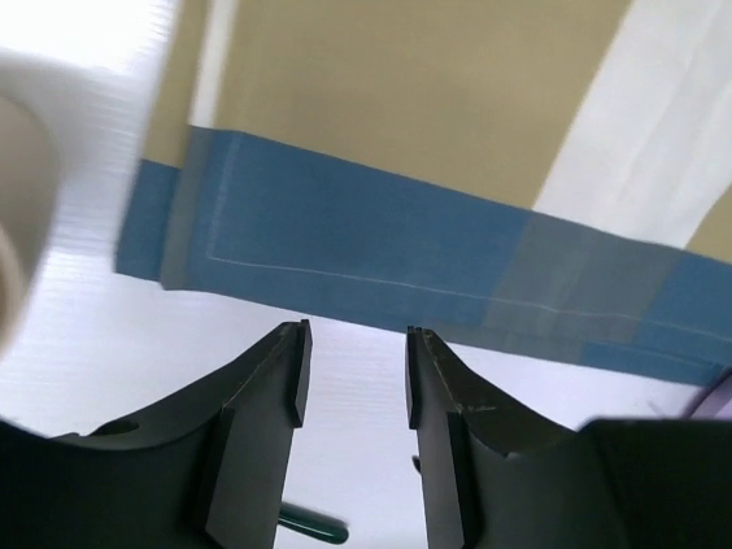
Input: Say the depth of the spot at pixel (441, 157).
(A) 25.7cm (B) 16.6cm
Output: A
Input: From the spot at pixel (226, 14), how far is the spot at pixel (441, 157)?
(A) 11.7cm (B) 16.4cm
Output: A
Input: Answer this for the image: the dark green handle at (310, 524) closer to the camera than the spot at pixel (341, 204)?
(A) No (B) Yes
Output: A
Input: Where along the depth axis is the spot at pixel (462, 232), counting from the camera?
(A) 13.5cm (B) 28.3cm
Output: B
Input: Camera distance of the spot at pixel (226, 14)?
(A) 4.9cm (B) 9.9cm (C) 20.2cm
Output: C
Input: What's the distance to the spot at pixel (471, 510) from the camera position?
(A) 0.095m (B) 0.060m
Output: B
